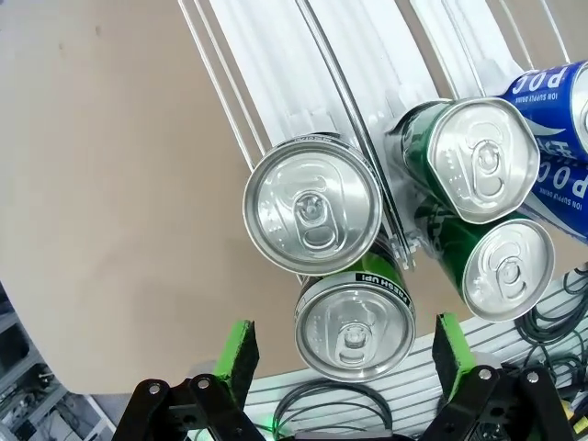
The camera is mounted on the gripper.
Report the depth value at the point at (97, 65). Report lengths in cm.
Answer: I'd say 27 cm.
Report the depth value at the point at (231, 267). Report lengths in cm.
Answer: I'd say 30 cm.
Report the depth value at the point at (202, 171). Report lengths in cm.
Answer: I'd say 28 cm.
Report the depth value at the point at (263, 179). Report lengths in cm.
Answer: I'd say 13 cm.
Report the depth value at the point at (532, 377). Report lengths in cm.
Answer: I'd say 8 cm.
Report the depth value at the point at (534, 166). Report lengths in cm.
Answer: I'd say 11 cm.
